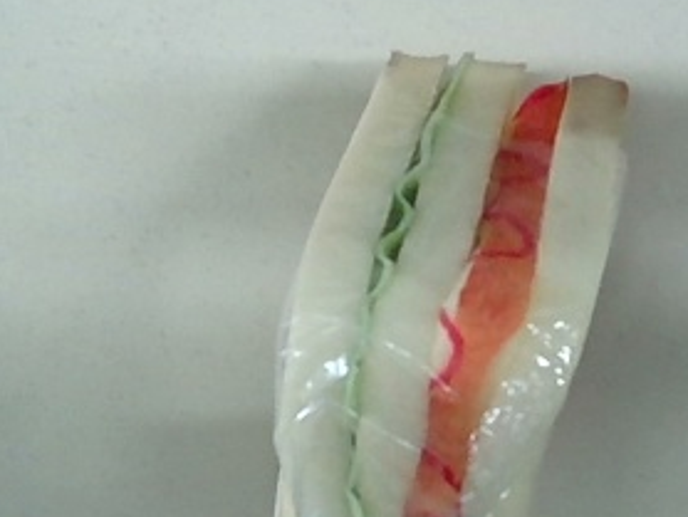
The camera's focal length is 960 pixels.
point (90,110) depth: 214 millimeters
the sandwich at (446,337) depth: 137 millimeters
point (669,6) depth: 196 millimeters
point (102,285) depth: 227 millimeters
